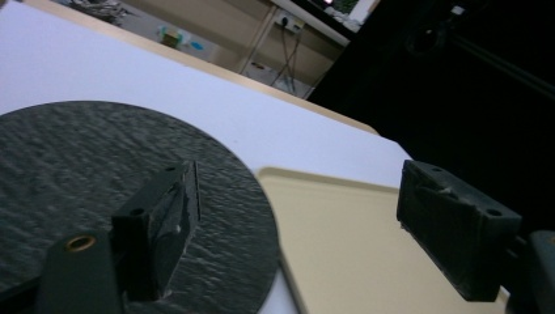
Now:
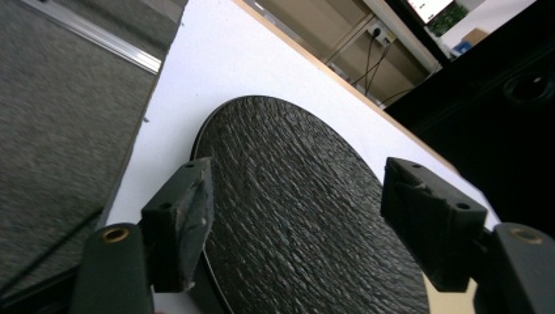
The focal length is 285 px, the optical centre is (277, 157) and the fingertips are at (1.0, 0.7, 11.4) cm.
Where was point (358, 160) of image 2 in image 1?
[207, 139]
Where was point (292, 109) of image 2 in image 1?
[115, 107]
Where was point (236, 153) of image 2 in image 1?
[19, 162]
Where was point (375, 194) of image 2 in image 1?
[230, 167]
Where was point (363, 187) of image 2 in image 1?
[215, 163]
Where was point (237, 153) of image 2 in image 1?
[21, 162]
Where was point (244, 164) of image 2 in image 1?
[34, 171]
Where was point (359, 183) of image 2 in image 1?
[210, 161]
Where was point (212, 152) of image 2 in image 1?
out of view
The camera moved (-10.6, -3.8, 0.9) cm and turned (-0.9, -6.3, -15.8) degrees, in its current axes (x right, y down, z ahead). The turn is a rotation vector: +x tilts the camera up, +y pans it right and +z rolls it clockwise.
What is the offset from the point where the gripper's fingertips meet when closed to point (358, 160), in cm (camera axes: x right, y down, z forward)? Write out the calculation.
Same point in image 1: (207, 139)
Lens distortion: small
Corrected for the turn = (207, 139) rotated by (0.9, 6.3, 15.8) degrees = (247, 121)
Parallax in x = 247 - 358 = -111 px
Pixels from centre = 247 - 277 = -30 px
Depth = (focal length · move right - pixels from centre · move ahead) / parallax = (285 · (-10.6) - (-30) · 0.9) / (-111) = (-3021 - (-27)) / (-111) = -2994 / (-111) = 27.0 cm
Right of the camera = (x - centre x) · depth / focal length = (358 - 277) · 27.0 / 285 = 7.7 cm
Down from the camera = (y - centre y) · depth / focal length = (160 - 157) · 27.0 / 285 = 0.3 cm
From the fingertips = (right, down, depth) - fingertips = (7.7, 0.3, 27.0) - (1.0, 0.7, 11.4) = (6.7, -0.4, 15.6) cm
Between the fingers? no
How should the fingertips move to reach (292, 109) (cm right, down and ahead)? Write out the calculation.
Same point in image 1: (115, 107)
Lens distortion: small
Corrected for the turn = (115, 107) rotated by (0.9, 6.3, 15.8) degrees = (172, 69)
Parallax in x = 172 - 292 = -120 px
Pixels from centre = 172 - 277 = -105 px
Depth = (focal length · move right - pixels from centre · move ahead) / parallax = (285 · (-10.6) - (-105) · 0.9) / (-120) = (-3021 - (-94.5)) / (-120) = -2926.5 / (-120) = 24.4 cm
Right of the camera = (x - centre x) · depth / focal length = (292 - 277) · 24.4 / 285 = 1.3 cm
Down from the camera = (y - centre y) · depth / focal length = (109 - 157) · 24.4 / 285 = -4.1 cm
From the fingertips = (right, down, depth) - fingertips = (1.3, -4.1, 24.4) - (1.0, 0.7, 11.4) = (0.3, -4.8, 13.0) cm
Between the fingers? no
